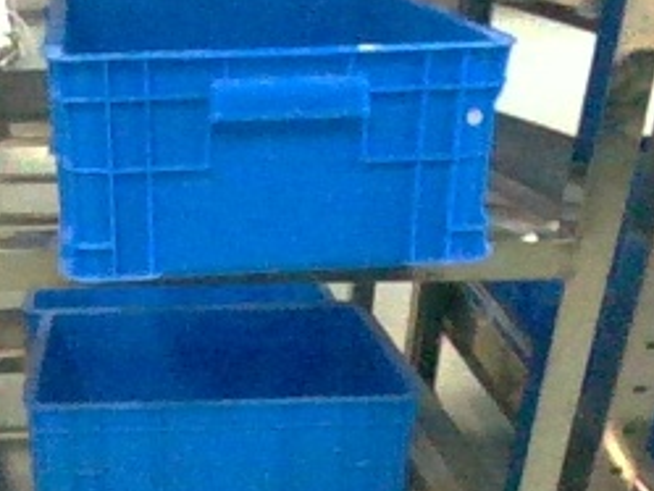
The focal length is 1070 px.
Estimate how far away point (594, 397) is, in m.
1.04
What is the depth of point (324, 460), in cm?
114.3
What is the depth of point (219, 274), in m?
0.78
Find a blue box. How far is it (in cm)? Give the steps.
Pixel: (177, 421)
Endpoints: (30, 427), (414, 418)
Size in pixels = √((414 − 30)² + (427 − 418)²) = 384 px
True size ≈ 40.3 cm
Distance = focal length × true size / size in pixels = 1070 × 40.3 / 384 = 112.3 cm
